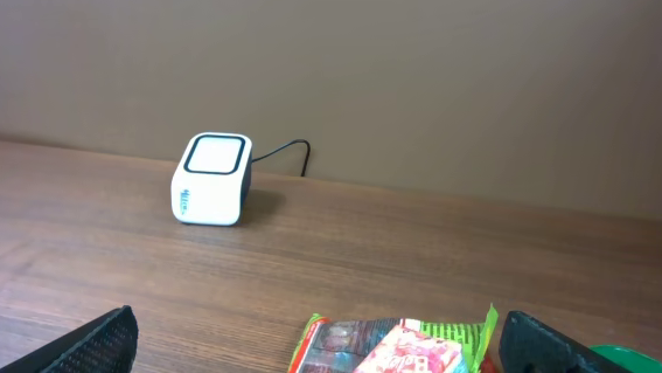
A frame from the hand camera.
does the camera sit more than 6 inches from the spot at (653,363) Yes
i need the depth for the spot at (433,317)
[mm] 365 millimetres from the camera.
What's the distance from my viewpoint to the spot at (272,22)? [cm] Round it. Depth: 55 centimetres.
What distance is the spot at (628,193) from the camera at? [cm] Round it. 58 centimetres, roughly.
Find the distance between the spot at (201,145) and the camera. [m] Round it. I'd say 0.52 metres.
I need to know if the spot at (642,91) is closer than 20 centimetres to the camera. No
